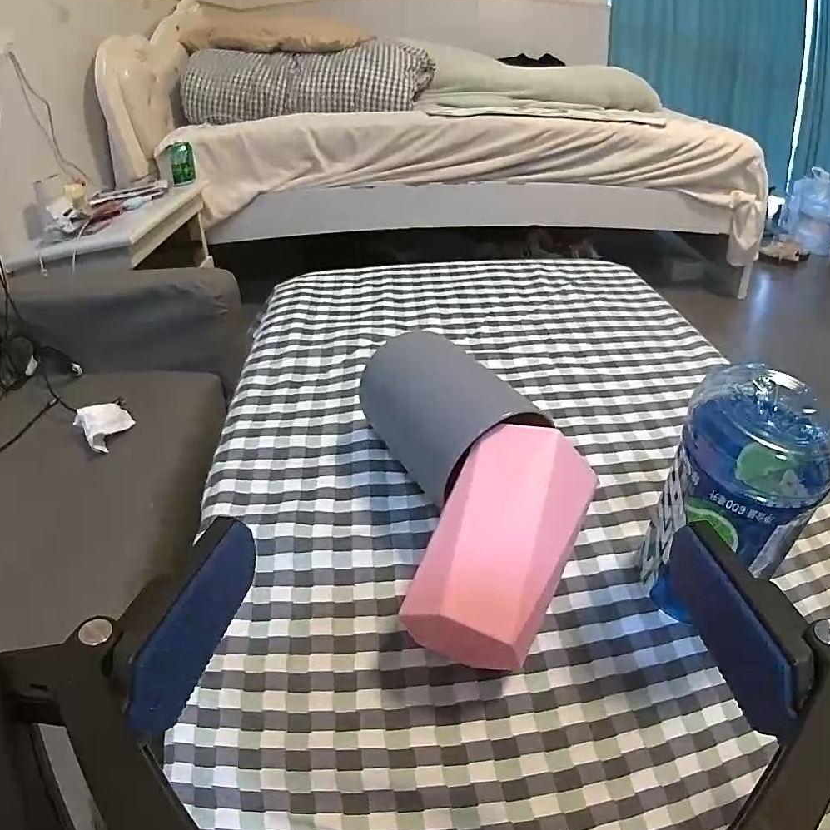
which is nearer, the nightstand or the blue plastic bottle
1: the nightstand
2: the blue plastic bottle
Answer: 2
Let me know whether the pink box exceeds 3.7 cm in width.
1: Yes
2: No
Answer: 1
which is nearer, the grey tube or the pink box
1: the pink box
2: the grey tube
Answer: 1
